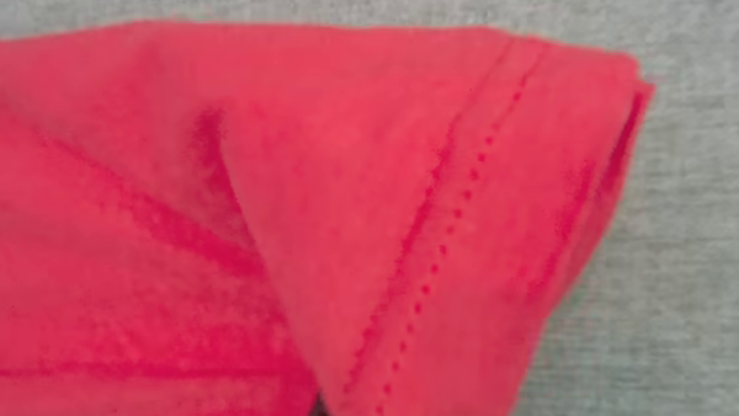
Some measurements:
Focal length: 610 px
depth of the spot at 153,395
That's 11.6 centimetres.
What's the camera depth reading for the spot at 726,308?
About 9.6 centimetres.
Is the spot at 110,323 at less than 8 centimetres from the camera? (Y/N)
N
Let me know the depth of the spot at 111,123.
Somewhere near 12.2 centimetres.
